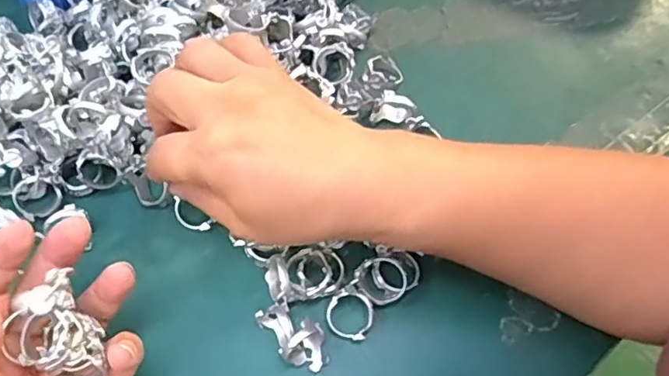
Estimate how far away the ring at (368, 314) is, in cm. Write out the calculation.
Opposite edges: (354, 289), (354, 341)
Real size ≈ 2.7 cm
Apparent size = 341 − 289 = 52 px
Focal length ≈ 580 px
Depth = focal length × real size ÷ apparent size = 580 × 2.7 ÷ 52 = 30.1 cm
